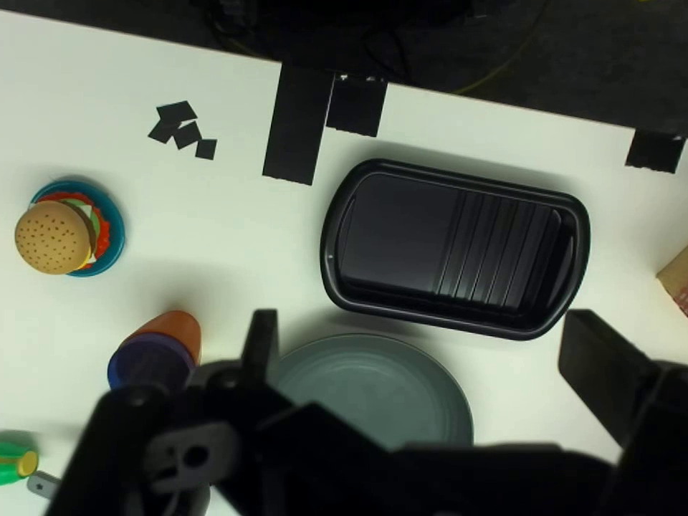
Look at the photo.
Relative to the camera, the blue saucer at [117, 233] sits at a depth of 51.1 centimeters.
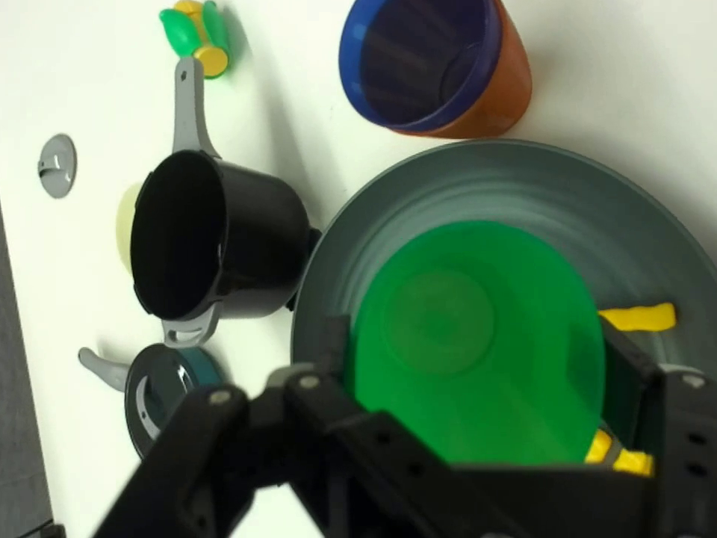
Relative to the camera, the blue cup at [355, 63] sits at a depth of 26.6 centimeters.
